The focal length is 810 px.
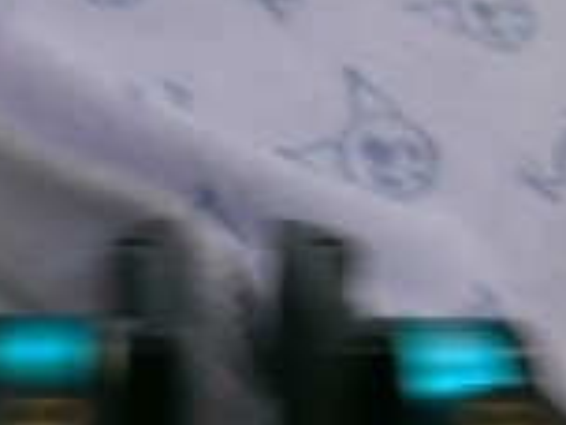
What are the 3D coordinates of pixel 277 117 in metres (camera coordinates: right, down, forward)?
(-0.001, -0.015, 0.131)

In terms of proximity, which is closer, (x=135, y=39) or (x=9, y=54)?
(x=9, y=54)

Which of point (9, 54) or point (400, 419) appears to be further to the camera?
point (9, 54)

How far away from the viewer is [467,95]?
0.525 feet

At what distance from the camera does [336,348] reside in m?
0.077

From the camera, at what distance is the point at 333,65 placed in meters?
0.147

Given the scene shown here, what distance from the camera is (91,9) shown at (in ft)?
0.424

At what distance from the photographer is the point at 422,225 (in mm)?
127

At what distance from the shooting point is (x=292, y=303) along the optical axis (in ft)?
0.287

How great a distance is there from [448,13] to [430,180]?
0.171 ft

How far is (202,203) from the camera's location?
107mm

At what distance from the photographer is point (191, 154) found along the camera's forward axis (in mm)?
108

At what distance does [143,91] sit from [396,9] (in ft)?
0.244

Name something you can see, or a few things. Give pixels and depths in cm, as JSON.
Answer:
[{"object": "cloth", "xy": [478, 83], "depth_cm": 16.5}]

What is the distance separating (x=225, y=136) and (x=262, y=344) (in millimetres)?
33

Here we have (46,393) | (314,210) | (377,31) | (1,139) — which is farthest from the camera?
(377,31)

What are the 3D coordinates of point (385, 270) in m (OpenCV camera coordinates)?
(0.014, 0.008, 0.118)
